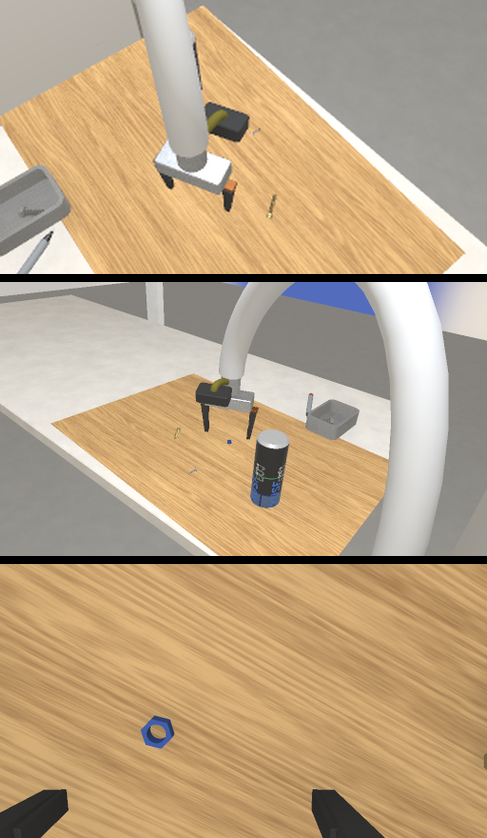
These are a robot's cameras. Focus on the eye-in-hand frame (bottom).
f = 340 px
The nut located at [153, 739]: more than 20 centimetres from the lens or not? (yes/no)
No.
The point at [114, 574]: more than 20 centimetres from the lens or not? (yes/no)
No.
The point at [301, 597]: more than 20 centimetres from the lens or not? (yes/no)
No.
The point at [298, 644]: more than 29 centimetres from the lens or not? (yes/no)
No.
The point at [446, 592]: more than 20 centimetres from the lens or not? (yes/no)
No.
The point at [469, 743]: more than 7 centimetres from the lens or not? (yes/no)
Yes.
